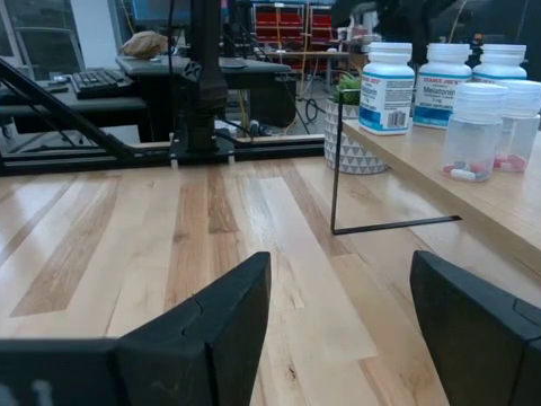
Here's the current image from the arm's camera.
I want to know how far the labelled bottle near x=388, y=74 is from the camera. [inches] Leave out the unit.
13.2
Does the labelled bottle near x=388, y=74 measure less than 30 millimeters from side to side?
no
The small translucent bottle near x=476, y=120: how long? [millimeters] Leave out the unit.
64
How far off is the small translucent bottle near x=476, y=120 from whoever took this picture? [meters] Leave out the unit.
0.235
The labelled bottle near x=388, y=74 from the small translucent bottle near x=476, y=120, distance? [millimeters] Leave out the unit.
124
